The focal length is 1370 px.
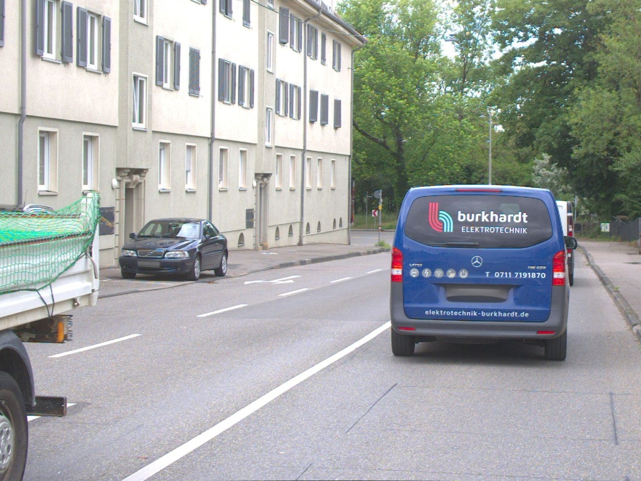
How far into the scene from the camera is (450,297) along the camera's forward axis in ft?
44.6

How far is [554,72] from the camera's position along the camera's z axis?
260ft

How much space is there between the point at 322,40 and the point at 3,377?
2247 inches

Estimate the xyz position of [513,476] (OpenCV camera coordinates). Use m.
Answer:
(1.15, 1.39, 8.15)

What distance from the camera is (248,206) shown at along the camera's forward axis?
161 feet

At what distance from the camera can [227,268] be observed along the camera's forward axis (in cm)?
3359

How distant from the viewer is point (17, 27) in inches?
1117

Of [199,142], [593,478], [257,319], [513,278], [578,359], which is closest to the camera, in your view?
[593,478]

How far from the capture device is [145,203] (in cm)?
3769

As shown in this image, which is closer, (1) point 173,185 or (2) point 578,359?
(2) point 578,359

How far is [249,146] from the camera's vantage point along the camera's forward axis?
49.0m

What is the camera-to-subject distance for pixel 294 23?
55581 mm

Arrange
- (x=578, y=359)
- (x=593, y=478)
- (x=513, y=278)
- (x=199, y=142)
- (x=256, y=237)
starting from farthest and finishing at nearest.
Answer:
1. (x=256, y=237)
2. (x=199, y=142)
3. (x=578, y=359)
4. (x=513, y=278)
5. (x=593, y=478)

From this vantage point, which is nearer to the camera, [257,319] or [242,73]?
[257,319]

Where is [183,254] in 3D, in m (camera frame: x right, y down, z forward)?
(-3.05, 0.31, 30.65)

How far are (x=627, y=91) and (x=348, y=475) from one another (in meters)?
59.7

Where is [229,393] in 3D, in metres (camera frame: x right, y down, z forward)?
(-0.77, 1.28, 11.61)

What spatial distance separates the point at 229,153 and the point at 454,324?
1308 inches

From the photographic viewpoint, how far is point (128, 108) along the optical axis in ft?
117

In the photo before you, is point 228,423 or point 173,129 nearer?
point 228,423

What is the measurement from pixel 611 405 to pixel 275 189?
1683 inches

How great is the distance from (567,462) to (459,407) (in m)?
2.27

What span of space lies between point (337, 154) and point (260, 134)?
1688 cm
